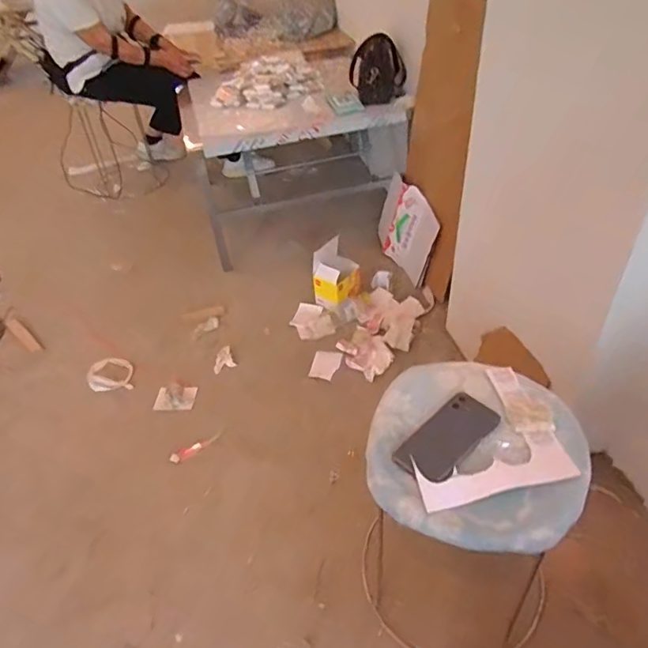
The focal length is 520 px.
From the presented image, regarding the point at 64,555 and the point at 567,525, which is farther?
the point at 64,555

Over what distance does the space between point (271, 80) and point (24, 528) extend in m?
1.453

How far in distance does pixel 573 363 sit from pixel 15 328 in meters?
1.585

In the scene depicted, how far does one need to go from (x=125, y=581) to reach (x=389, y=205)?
1283 mm

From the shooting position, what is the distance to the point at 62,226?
199.0cm

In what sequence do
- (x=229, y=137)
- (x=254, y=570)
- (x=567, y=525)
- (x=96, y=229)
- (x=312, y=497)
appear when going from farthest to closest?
(x=96, y=229), (x=229, y=137), (x=312, y=497), (x=254, y=570), (x=567, y=525)

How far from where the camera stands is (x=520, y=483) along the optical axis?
67.2 cm

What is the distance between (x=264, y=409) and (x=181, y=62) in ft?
4.438

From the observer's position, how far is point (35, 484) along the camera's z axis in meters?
1.219

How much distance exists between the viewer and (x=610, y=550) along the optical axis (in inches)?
38.93

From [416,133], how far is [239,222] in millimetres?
695

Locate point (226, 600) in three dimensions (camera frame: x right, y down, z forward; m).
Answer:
(-0.189, 0.536, 1.002)

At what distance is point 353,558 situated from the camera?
1035mm

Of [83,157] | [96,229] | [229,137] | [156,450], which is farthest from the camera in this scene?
[83,157]

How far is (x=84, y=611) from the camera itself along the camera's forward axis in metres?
1.006

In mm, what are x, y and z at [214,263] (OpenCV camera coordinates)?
(-373, -206, 1757)

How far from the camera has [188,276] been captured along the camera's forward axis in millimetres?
1725

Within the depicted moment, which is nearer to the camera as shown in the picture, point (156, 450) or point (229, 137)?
point (156, 450)

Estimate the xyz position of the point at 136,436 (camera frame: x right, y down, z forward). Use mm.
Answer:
(-472, 283, 1298)

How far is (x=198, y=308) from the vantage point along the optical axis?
162.1cm

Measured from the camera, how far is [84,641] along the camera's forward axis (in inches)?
38.13

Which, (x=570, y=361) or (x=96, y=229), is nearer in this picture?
(x=570, y=361)

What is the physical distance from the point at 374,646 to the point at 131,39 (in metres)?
2.039
